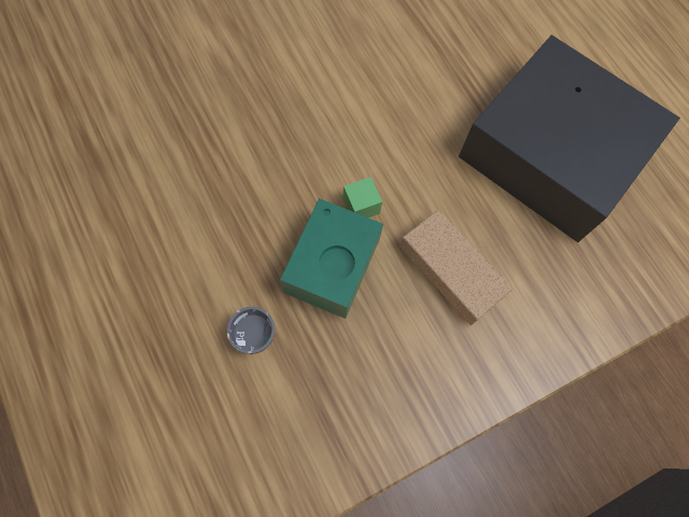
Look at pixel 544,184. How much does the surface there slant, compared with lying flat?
Roughly 90°
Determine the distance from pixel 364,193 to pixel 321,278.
Roughly 3.4 inches
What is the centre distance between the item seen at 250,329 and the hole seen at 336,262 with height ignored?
Roughly 3.2 inches
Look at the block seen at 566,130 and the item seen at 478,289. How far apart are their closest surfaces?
Roughly 2.5 inches
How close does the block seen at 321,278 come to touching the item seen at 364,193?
Roughly 0.2 inches
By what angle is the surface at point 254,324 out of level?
Roughly 0°
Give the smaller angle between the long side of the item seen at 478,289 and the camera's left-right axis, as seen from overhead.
Roughly 51°
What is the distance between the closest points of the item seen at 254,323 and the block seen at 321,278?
Roughly 0.9 inches
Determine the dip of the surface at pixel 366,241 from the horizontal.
Roughly 0°
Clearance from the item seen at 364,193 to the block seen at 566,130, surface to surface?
Roughly 3.5 inches
